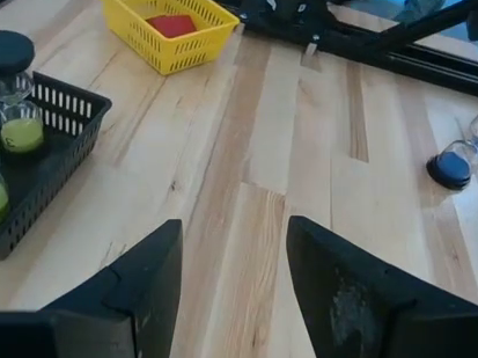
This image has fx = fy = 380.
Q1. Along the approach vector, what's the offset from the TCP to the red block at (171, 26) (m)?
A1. Estimated 0.40 meters.

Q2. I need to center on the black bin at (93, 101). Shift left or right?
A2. Left, judging by the image.

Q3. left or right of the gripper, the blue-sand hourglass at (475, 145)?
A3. Pretty sure it's right.

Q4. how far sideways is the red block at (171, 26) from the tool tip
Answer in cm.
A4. Should be 5 centimeters left.

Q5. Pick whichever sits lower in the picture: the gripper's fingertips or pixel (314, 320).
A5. In the picture, pixel (314, 320) appears lower than the gripper's fingertips.

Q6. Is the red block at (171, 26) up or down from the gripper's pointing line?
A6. For pointing at the red block at (171, 26), the required vertical shift in the end effector's frame is up.

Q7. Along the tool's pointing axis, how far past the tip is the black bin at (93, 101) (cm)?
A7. Around 22 centimeters forward.

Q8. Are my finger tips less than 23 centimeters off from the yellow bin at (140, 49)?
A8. No.

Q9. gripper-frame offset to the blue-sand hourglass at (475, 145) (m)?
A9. Shift 0.26 meters right, 0.05 meters down and 0.26 meters forward.

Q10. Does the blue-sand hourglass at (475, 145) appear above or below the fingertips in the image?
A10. In the image, the blue-sand hourglass at (475, 145) is above the fingertips.

